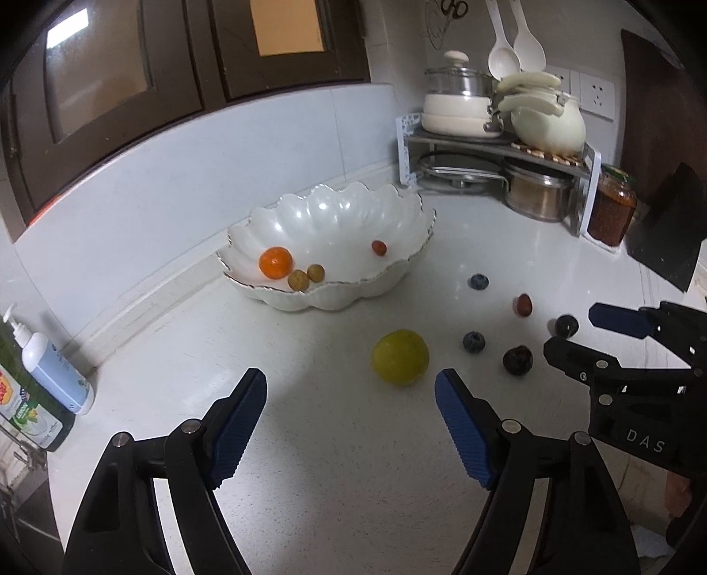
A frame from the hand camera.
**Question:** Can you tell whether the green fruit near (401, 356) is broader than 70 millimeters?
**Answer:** Nope

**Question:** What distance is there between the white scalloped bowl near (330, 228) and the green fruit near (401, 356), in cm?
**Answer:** 29.3

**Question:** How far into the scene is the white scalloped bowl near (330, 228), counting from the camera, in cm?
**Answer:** 44.1

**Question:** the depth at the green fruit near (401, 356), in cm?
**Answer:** 21.0

